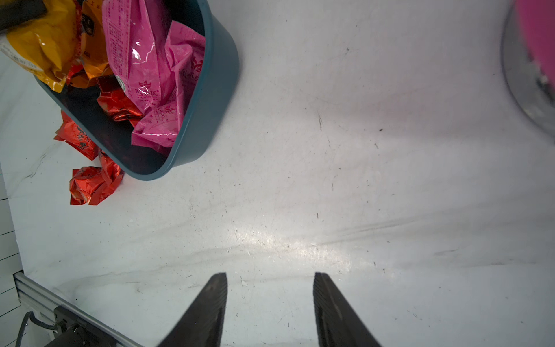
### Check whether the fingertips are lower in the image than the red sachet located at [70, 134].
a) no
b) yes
b

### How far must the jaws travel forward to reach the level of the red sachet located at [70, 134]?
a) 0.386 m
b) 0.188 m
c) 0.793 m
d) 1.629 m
b

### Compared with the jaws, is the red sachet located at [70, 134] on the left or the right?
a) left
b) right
a

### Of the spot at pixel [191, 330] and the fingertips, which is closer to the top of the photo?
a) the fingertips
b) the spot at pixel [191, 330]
a

